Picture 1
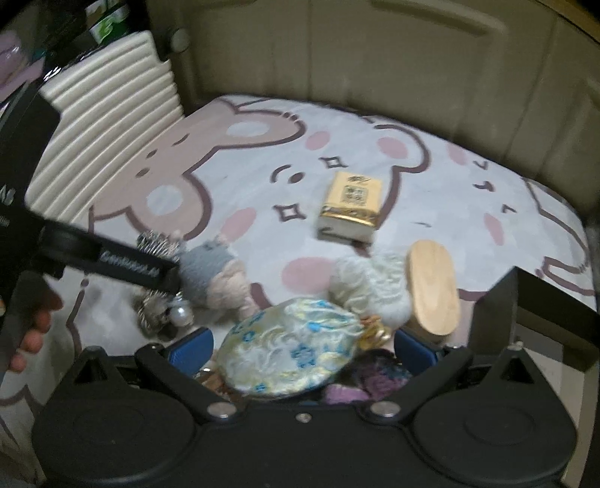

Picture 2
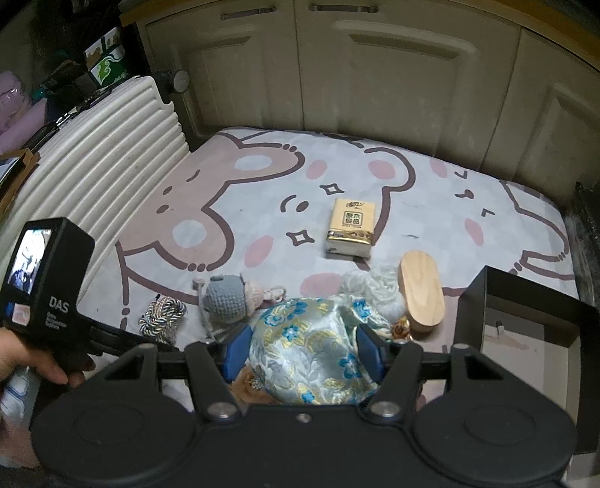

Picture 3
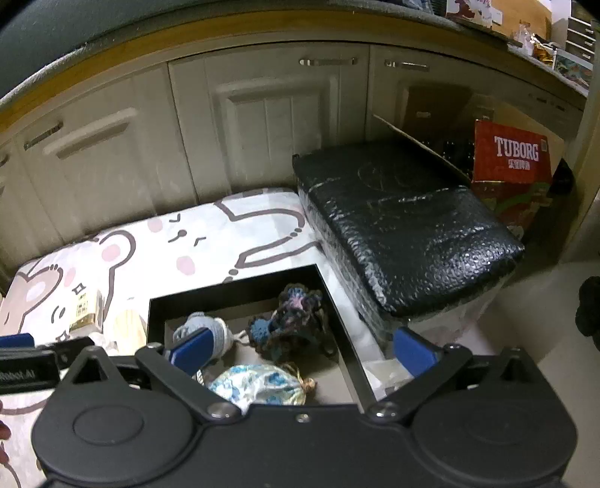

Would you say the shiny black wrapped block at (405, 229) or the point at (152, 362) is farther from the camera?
the shiny black wrapped block at (405, 229)

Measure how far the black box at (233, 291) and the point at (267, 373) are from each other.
about 11.2 cm

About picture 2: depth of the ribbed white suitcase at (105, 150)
about 34.0 cm

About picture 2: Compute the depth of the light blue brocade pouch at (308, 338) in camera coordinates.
about 12.9 cm

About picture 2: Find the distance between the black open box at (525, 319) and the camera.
about 27.2 cm

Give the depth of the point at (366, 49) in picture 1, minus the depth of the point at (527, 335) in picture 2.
6.7 cm

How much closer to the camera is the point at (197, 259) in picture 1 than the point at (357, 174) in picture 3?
22.6 cm

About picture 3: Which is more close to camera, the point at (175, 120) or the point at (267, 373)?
the point at (267, 373)

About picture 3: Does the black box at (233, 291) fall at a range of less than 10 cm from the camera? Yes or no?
no

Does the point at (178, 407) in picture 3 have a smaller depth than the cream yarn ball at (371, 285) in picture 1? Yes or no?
yes

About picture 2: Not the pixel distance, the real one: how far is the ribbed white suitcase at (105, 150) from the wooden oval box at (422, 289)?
about 49.9 cm

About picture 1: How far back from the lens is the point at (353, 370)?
about 16.9 cm

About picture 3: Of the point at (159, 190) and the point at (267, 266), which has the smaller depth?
the point at (267, 266)

